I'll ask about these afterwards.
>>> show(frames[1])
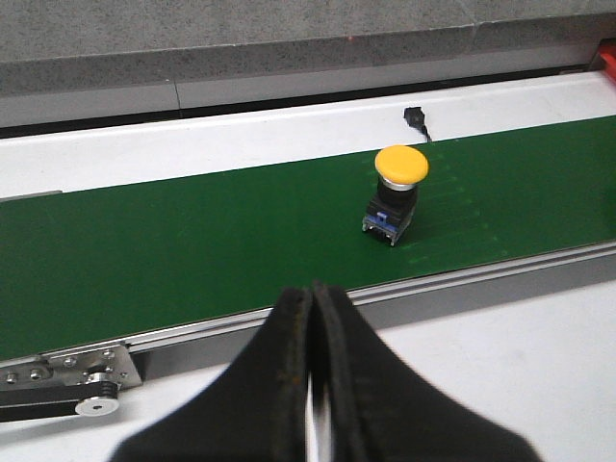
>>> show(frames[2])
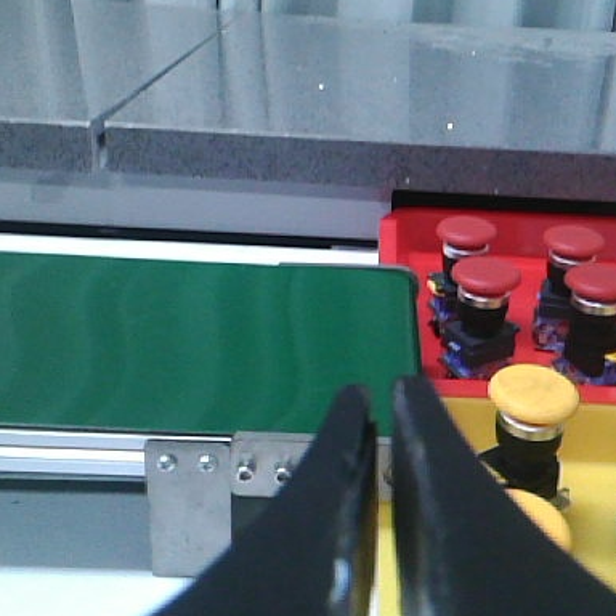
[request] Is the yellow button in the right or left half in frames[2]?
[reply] right
